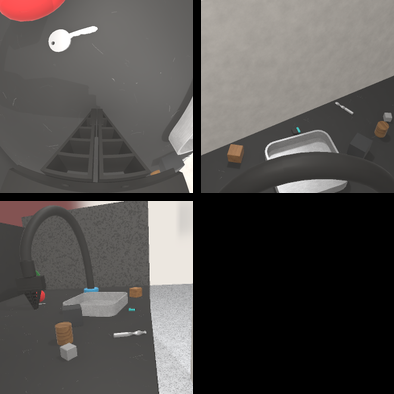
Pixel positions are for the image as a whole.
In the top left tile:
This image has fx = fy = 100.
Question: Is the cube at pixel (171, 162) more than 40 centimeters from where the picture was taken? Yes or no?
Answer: no

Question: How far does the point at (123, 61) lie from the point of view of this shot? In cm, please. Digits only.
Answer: 9.6

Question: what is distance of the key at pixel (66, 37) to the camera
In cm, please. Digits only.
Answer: 8.1

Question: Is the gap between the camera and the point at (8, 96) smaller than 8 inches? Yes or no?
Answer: yes

